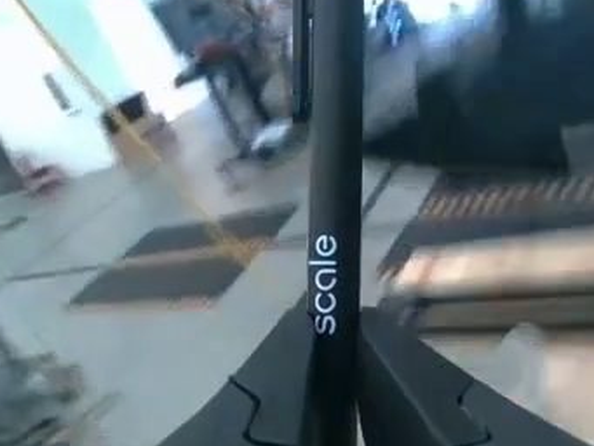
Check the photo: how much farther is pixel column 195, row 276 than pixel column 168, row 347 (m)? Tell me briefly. About 0.62 m further away.
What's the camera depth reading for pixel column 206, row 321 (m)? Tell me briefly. Somewhere near 2.81 m.
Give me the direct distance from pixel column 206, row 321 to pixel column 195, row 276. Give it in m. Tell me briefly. It comes to 0.60 m.
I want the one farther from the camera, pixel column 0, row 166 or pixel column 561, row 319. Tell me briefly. Pixel column 0, row 166 is deeper.
